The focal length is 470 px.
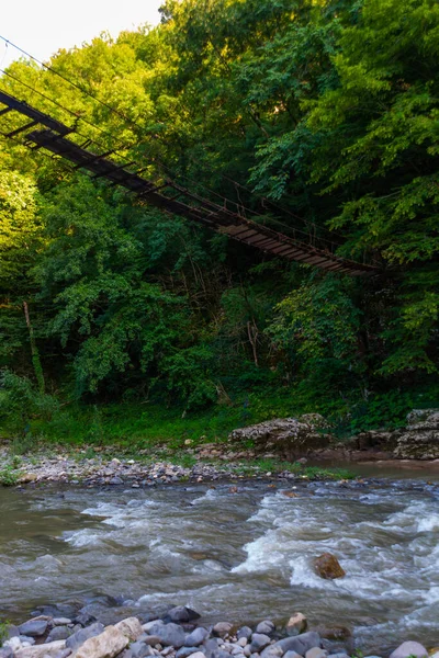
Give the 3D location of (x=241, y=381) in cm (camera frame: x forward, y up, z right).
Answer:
(1478, -164, 71)

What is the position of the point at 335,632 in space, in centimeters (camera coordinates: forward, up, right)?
(321, -207, 79)

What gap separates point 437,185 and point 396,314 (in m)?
3.92

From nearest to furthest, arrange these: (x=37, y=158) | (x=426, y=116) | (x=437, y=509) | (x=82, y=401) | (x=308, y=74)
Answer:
(x=437, y=509), (x=426, y=116), (x=308, y=74), (x=82, y=401), (x=37, y=158)

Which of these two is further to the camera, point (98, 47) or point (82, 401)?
point (98, 47)

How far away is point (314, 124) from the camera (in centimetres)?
1098

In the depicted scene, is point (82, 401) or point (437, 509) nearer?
point (437, 509)

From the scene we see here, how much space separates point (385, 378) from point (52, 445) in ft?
30.6

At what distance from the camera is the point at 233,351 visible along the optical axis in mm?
15539

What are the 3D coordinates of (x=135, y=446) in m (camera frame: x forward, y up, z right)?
(12.43, -3.11, -2.22)

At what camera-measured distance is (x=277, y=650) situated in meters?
2.88

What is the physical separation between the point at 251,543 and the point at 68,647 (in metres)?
2.67

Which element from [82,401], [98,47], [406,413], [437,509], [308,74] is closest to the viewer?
[437,509]

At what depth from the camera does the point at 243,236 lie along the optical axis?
9625 millimetres

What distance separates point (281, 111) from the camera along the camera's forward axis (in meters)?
16.9

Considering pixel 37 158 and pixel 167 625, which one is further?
pixel 37 158

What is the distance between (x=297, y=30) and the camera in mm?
13773

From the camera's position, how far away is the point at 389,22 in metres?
9.85

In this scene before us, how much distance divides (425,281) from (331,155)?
4.16 metres

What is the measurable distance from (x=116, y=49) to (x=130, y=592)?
102 ft

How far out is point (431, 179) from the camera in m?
9.61

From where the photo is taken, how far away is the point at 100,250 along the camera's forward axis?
15242 millimetres

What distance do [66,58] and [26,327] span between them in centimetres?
1935
